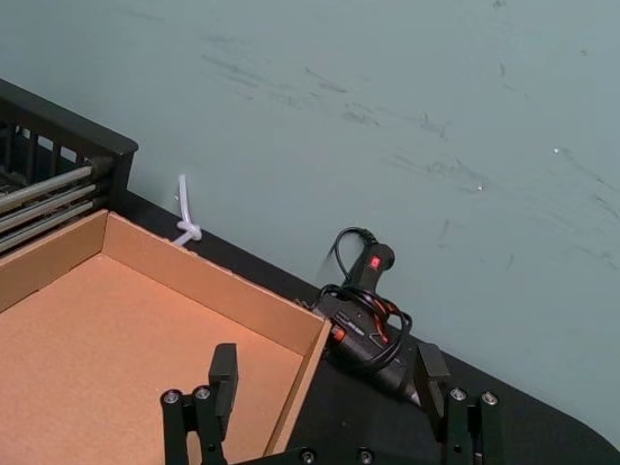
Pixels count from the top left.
- If you measured straight from the brown box at <219, 285> to pixel <270, 116> with a ruler, what would you get in inches? No need to be exact. Tell me briefly.
- My estimate is 6 inches.
- Please verify whether the lens is less than 6 inches from pixel <82, 440>.
- no
- I want to know how far pixel <495, 119> is from pixel <82, 440>. Report lengths in inches. No need to be exact. Tell me briefly.
- I get 14 inches.
- How far into the scene is the brown box at <219, 285>, counting from the camera in inches? No need to be exact. Tell me briefly.
- The brown box at <219, 285> sits about 13 inches away.
- What's the distance from my viewpoint to pixel <452, 457> in inches? No need to be exact. Tell me briefly.
- 6 inches.
- Of pixel <270, 116> and pixel <495, 119>, which lies nearer to the camera? Tell me briefly.
- Pixel <495, 119> is closer to the camera.
- i need the depth for pixel <595, 172>
Report lengths in inches. No need to be exact. Tell me briefly.
- 13 inches.
